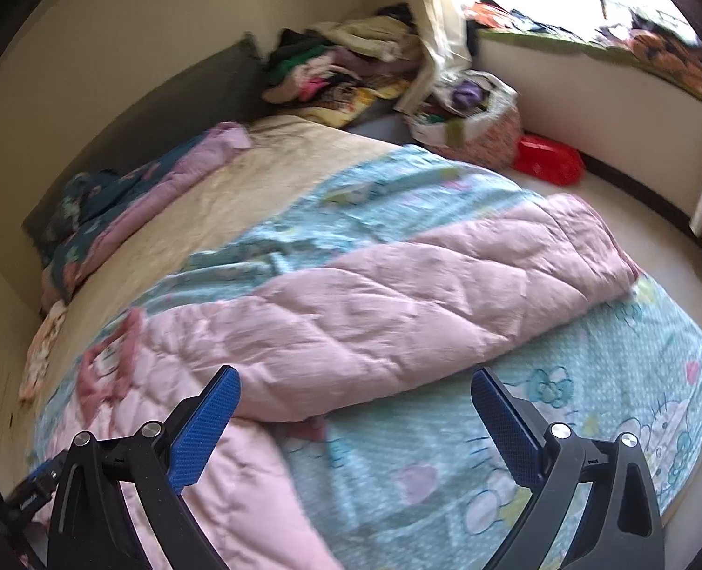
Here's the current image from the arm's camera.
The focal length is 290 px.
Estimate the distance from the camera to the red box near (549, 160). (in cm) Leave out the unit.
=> 96.0
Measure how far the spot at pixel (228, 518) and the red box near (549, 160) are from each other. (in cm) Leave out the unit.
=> 147.5
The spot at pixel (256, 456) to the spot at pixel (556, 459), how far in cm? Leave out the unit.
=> 23.5
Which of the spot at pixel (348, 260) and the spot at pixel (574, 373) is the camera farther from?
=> spot at pixel (348, 260)
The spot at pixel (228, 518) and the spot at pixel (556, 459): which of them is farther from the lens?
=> spot at pixel (228, 518)
